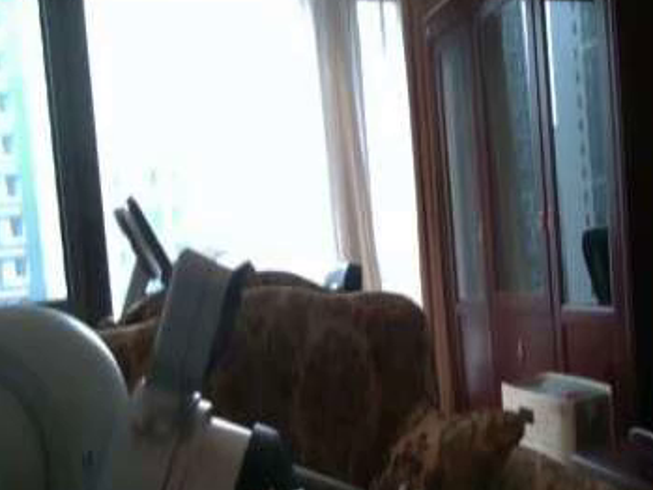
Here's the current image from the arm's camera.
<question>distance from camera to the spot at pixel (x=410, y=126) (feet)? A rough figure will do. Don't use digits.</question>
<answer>twelve feet</answer>
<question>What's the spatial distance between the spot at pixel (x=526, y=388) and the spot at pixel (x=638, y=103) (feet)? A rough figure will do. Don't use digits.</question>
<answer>three feet</answer>
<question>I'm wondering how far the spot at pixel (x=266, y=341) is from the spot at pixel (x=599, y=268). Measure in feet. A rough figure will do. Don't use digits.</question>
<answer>five feet</answer>
